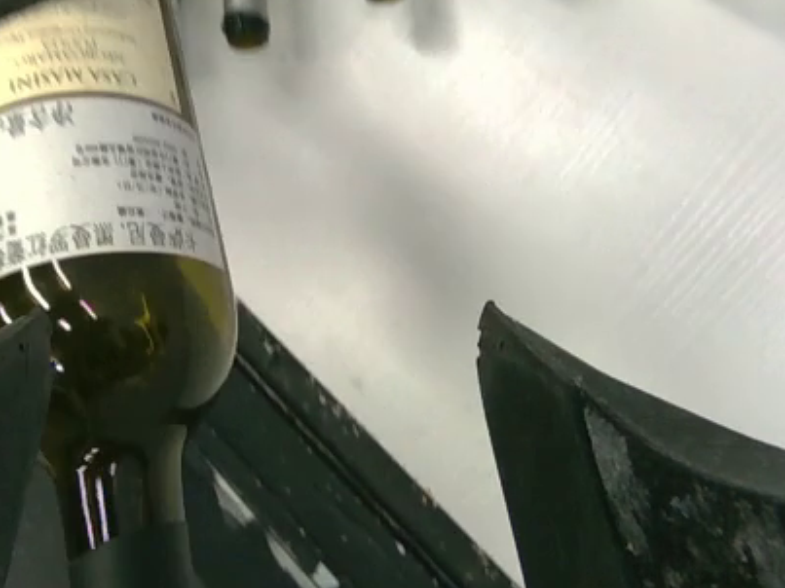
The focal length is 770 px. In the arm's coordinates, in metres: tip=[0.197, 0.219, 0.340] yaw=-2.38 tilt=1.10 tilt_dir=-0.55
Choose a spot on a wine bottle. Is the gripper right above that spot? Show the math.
Wine bottle: pixel (84, 217)
Spot straight below the gripper: (540, 346)
Gap right in the image ≈ -0.052 m
Gap up in the image ≈ 0.027 m
Image right, in the arm's axes = (cos(yaw), sin(yaw)) = (cos(-2.38), sin(-2.38)) = (-0.724, -0.690)
Image up, in the arm's axes = (-sin(yaw), cos(yaw)) = (0.690, -0.724)
Move = gap right * image right + gap up * image up = -0.052 * (-0.724, -0.690) + 0.027 * (0.690, -0.724) = (0.056, 0.016) m
Goal = tip + move = (0.197, 0.219) + (0.056, 0.016) = (0.253, 0.235) m
Distance to move = sqrt(0.056^2 + 0.016^2) = 0.058 m
Lined up (within 0.02 m)? 0.058 >= 0.02, so no
